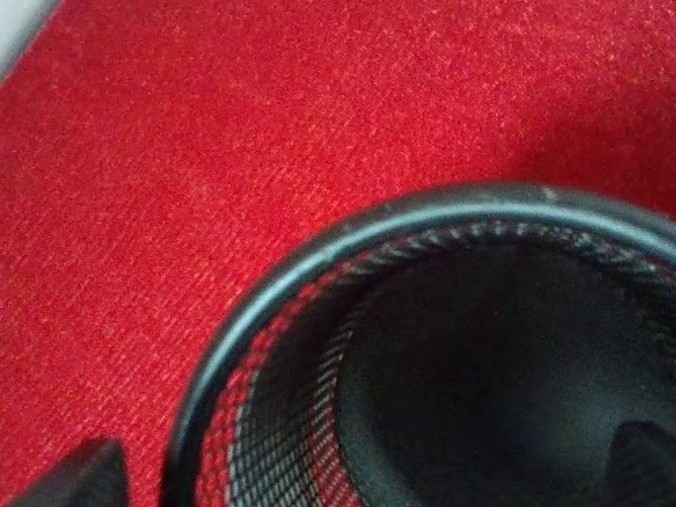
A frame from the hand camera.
closer to camera (the spot at x=103, y=95 vs the spot at x=659, y=71):
the spot at x=659, y=71
closer to camera (the spot at x=161, y=442 vs the spot at x=381, y=358):
the spot at x=381, y=358
closer to camera (the spot at x=184, y=294 vs the spot at x=381, y=309):
the spot at x=381, y=309
the spot at x=332, y=129 camera range:
18.5 cm
point-to-point distance the spot at x=161, y=442–the spot at x=332, y=129:
8.4 cm
